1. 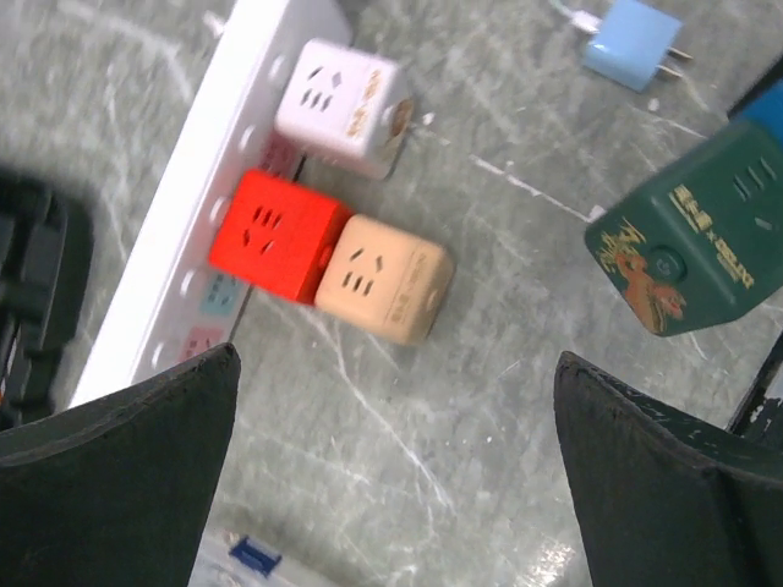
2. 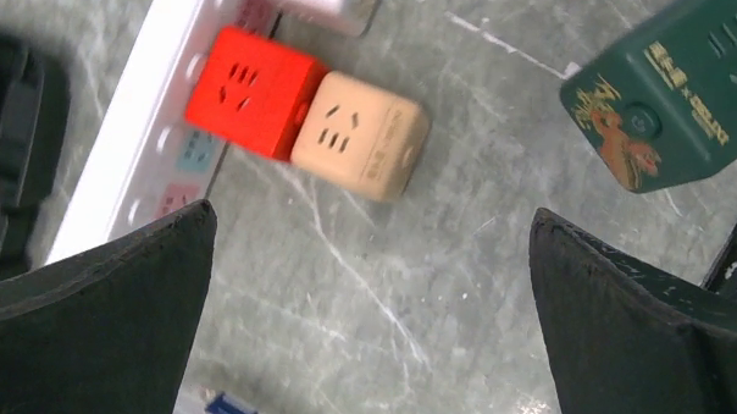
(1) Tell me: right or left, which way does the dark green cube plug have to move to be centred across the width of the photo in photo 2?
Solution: left
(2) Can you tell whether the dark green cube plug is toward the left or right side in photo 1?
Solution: right
